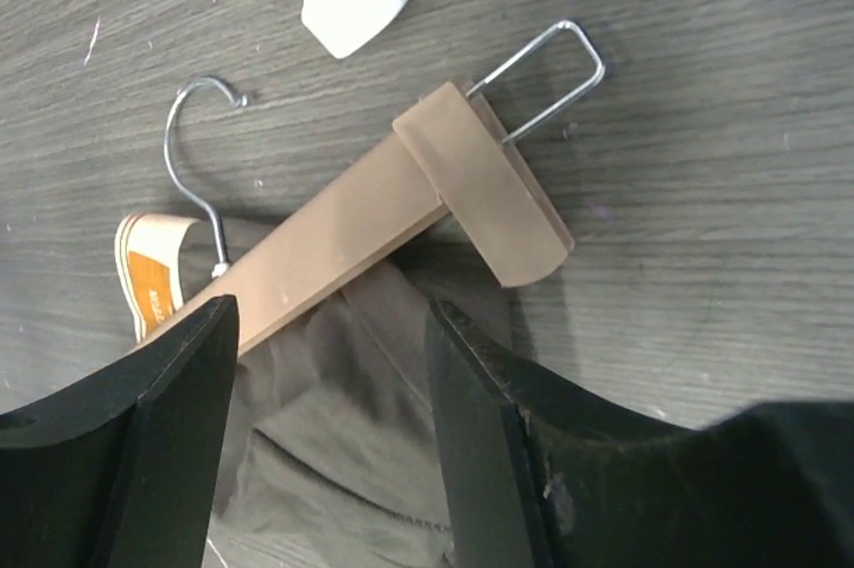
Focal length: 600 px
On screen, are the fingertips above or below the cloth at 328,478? Above.
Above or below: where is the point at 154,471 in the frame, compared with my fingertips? Below.
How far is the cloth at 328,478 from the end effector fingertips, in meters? 0.062 meters.
